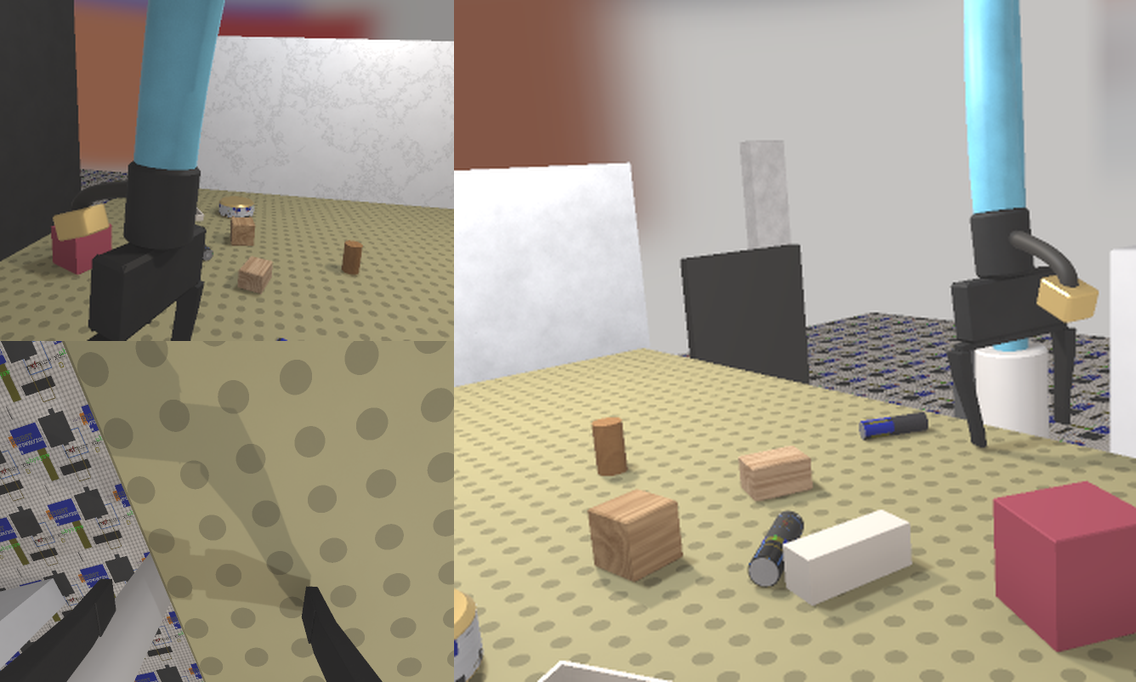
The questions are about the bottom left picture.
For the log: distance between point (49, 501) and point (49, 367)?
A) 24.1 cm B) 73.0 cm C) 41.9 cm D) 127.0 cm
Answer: C
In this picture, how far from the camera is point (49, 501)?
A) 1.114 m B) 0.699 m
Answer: A
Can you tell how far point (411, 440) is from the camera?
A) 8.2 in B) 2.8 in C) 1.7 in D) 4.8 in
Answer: D
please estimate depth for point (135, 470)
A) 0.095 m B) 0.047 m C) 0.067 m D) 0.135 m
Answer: D
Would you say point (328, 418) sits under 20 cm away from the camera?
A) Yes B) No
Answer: A
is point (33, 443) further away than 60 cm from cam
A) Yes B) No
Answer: A
